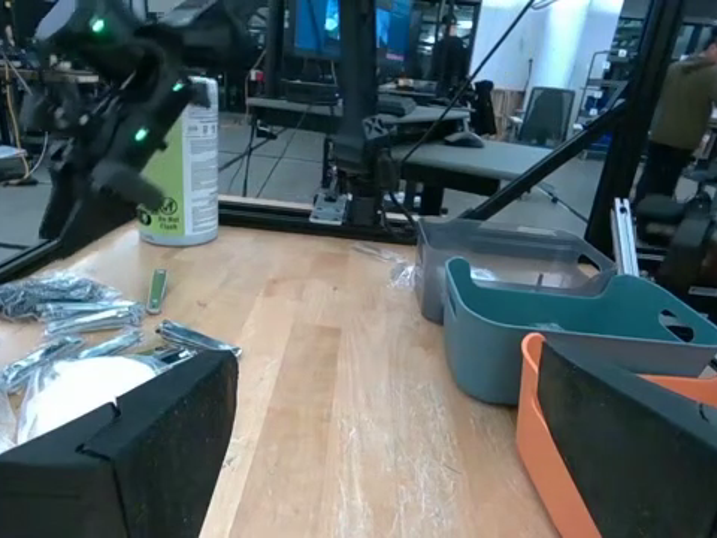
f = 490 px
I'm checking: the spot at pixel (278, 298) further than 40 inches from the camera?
No
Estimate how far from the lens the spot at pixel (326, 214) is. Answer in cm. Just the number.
77.6
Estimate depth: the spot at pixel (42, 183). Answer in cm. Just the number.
381.0
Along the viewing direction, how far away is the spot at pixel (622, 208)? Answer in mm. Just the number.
702
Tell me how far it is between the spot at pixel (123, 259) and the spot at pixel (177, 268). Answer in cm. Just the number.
7.1
